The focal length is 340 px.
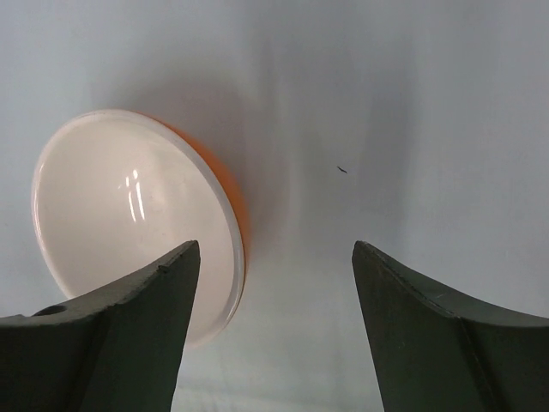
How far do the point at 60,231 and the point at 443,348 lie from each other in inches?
7.29

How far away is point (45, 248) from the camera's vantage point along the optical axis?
174mm

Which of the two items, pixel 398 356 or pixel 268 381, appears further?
pixel 268 381

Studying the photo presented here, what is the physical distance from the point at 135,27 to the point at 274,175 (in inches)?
4.43

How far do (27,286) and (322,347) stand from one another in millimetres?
251

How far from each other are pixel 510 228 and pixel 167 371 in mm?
154

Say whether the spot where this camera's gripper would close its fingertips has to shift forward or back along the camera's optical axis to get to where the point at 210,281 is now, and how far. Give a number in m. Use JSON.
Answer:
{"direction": "forward", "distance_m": 0.034}

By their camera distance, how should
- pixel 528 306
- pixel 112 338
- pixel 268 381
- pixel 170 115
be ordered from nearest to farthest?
pixel 112 338
pixel 528 306
pixel 170 115
pixel 268 381

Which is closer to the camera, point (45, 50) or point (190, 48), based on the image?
point (190, 48)

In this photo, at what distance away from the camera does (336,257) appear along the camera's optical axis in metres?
0.182

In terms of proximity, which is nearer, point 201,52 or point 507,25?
point 507,25

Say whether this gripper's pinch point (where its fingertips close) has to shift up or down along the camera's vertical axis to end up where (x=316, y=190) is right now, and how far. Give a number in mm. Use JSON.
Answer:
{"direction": "up", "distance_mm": 24}

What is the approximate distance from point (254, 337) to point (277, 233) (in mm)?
75

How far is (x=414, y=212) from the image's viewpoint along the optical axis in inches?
6.40

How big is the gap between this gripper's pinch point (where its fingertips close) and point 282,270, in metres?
0.052

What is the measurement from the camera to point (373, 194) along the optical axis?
167 millimetres

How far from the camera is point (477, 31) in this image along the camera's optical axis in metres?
0.136

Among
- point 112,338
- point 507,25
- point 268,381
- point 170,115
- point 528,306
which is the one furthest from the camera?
point 268,381

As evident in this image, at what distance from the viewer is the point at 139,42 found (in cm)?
18.9

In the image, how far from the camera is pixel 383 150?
0.525 ft

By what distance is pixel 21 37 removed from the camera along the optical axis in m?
0.216

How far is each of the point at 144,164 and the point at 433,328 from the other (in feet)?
0.526

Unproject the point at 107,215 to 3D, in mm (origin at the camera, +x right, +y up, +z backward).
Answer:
(-93, -7, -187)

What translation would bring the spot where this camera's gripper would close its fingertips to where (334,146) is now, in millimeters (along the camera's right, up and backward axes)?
(31, 45, -18)

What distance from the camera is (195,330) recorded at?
16.8 cm

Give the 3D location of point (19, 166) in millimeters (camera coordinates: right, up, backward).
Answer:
(-189, 27, -248)

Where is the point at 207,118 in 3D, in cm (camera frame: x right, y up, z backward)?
(-3.7, 4.6, -18.6)
